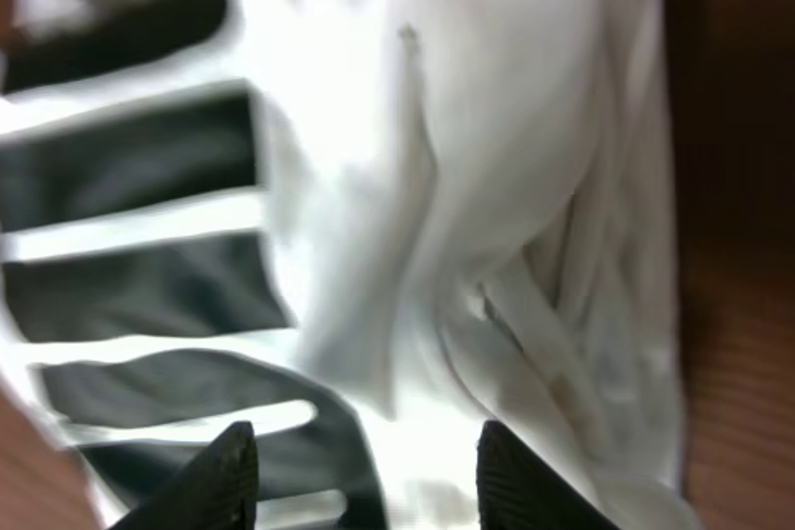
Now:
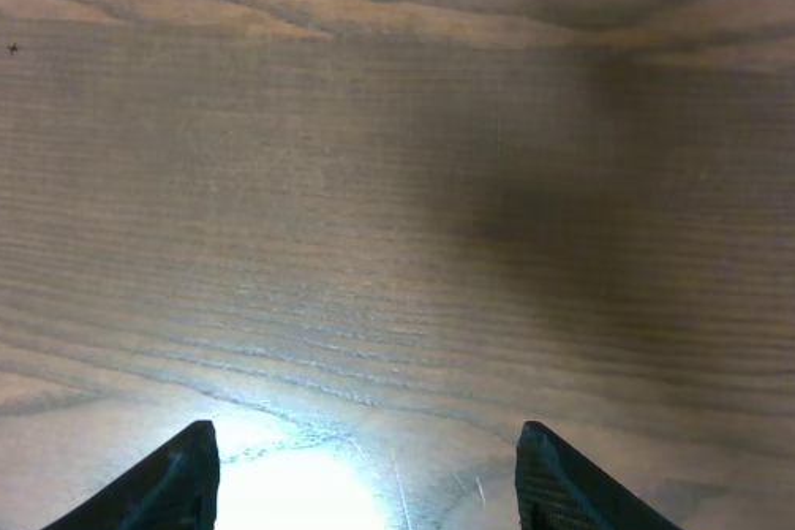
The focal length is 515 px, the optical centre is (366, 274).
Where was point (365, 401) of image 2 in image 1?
hidden
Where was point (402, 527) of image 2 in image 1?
out of view
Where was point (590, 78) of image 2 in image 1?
out of view
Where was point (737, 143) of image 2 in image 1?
out of view
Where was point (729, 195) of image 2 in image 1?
out of view
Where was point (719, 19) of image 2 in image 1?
out of view
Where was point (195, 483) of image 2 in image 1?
on the gripper
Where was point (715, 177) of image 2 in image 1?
out of view
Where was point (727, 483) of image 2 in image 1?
out of view
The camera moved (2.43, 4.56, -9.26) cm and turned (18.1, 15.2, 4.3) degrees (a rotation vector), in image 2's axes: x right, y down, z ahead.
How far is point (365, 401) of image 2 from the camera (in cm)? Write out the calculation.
Same point in image 1: hidden, so can't triangulate
Estimated depth ≈ 22.5 cm
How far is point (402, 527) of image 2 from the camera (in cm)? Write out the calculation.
Same point in image 1: out of view, so can't triangulate
Estimated depth ≈ 21.9 cm
